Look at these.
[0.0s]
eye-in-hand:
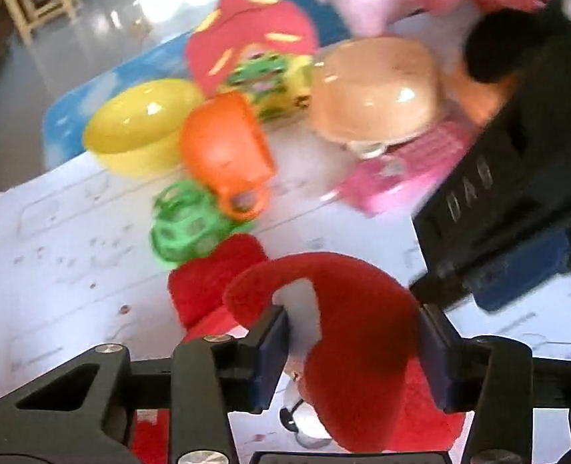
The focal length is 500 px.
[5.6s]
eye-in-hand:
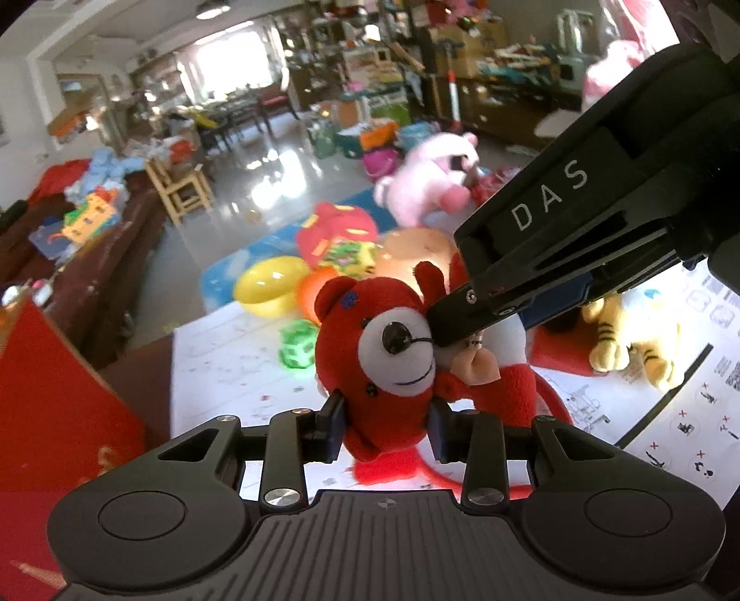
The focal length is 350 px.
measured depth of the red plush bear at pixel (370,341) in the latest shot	13.2 cm
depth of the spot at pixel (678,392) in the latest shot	22.5 cm
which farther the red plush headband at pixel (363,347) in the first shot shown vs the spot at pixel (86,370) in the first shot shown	the red plush headband at pixel (363,347) in the first shot shown
